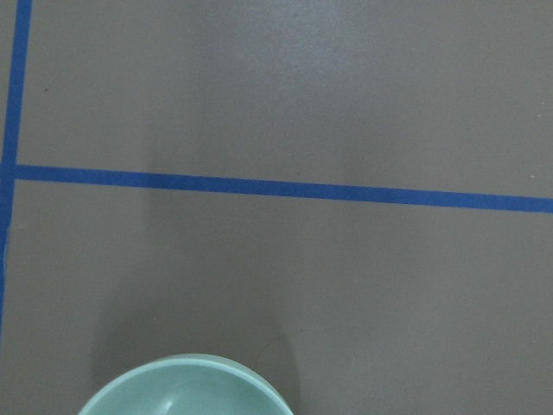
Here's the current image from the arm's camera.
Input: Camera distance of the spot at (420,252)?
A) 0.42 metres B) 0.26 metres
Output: B
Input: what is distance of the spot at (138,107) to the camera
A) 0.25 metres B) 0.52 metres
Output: A
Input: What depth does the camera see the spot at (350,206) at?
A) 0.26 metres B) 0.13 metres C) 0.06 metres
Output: A
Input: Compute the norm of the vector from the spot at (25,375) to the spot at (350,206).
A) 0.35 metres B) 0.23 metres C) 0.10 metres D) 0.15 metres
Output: B
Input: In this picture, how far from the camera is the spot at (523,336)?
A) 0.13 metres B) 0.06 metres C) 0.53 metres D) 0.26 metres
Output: D
